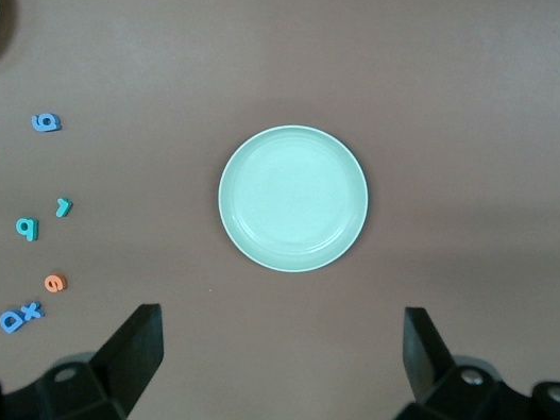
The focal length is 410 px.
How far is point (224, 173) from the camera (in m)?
0.545
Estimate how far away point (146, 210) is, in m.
0.582
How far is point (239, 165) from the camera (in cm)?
55.6
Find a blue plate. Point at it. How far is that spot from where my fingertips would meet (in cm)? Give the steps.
Where the fingertips would meet: at (287, 316), depth ≈ 16.4 cm
Blue plate: at (293, 190), depth ≈ 56.8 cm
Forward = object depth - fingertip depth = 56.8 - 16.4 = 40.4 cm
Right of the fingertips ≈ -1.7 cm
Down from the fingertips ≈ -2.6 cm
Straight-line distance = √(forward² + right² + down²) = √(40.4² + (-1.7)² + (-2.6)²) = 40.5 cm
